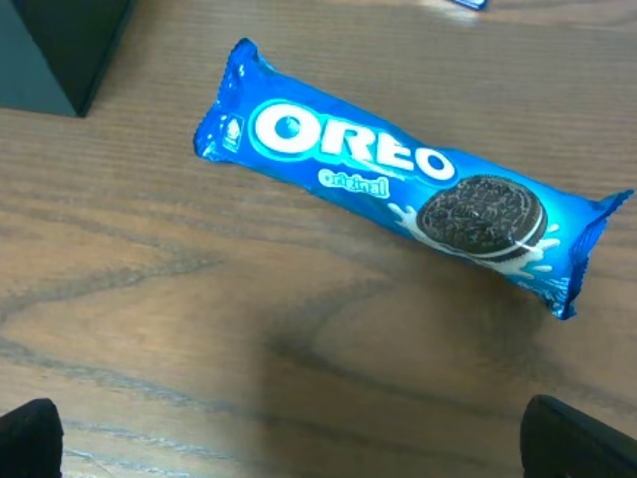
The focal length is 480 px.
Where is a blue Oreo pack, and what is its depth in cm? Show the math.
Position in the image: (458, 203)
Edge pixels: (221, 86), (589, 251)
Size in the image = sqrt((589 - 221)^2 + (251 - 86)^2) = 403 px
Physical size: about 16.9 cm
Distance from the camera = focal length * physical size / size in the image = 480 * 16.9 / 403 = 20.1 cm
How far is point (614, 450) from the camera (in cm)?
6.9
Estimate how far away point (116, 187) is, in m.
0.237
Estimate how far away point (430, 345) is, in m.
0.206
